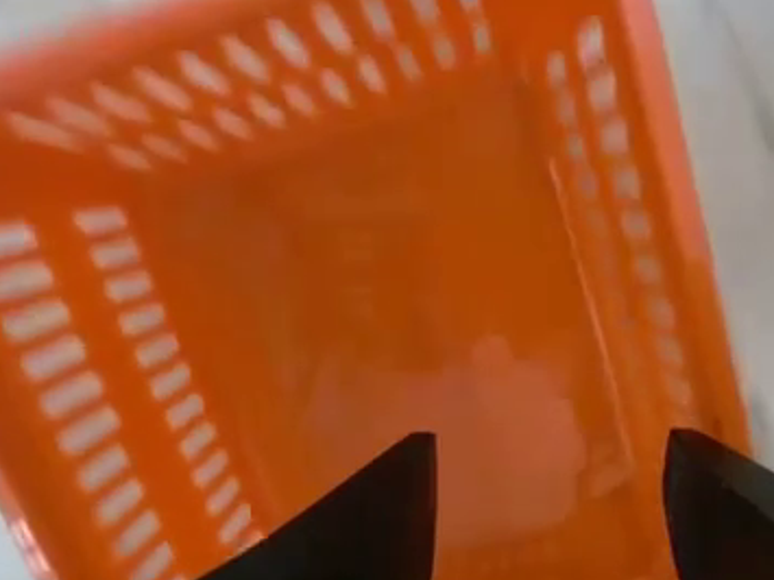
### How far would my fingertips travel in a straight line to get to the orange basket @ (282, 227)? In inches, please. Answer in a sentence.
The fingertips are 3.3 inches from the orange basket @ (282, 227).

